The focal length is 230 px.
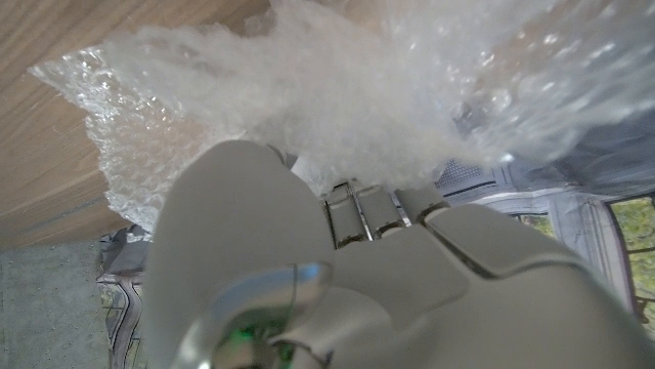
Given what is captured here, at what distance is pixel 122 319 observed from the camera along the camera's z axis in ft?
2.477

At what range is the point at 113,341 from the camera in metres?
0.748

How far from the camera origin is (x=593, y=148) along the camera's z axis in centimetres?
42.7

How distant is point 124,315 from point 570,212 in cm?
121.5

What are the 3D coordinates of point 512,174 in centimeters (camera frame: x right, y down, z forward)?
(38.8, -2.9, 46.5)

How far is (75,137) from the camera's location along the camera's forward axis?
0.268m

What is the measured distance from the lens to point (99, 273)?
818mm

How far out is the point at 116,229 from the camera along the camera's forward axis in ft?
2.595

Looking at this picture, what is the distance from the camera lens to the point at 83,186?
1.296 ft

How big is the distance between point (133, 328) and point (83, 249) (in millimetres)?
366

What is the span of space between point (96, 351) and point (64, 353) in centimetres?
8.2

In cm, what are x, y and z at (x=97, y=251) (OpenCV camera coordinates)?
(-85.6, 21.4, 86.7)

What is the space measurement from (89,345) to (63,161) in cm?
83.0

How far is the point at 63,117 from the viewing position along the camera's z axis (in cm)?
23.2

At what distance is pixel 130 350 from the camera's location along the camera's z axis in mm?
698

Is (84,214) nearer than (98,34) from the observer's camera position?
No

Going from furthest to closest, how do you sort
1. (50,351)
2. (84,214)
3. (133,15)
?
(50,351), (84,214), (133,15)

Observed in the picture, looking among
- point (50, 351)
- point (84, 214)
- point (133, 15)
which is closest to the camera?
point (133, 15)

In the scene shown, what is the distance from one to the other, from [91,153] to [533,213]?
752 mm

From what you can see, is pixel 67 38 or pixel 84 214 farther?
pixel 84 214

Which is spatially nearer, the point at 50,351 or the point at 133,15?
the point at 133,15

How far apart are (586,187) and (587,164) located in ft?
0.151

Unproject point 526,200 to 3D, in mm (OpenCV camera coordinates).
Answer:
(410, 18, 458)
